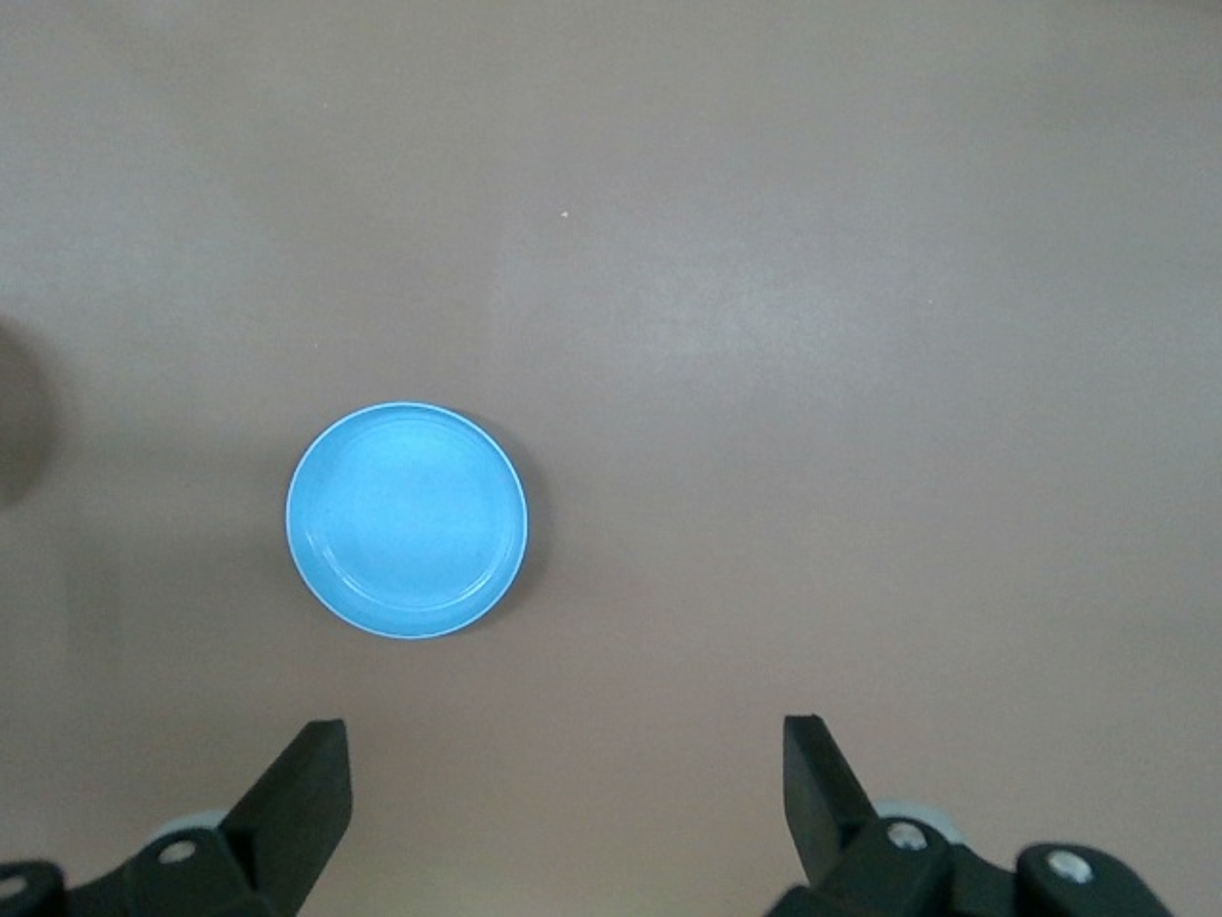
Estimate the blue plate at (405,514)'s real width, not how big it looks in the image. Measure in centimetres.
19.6 cm
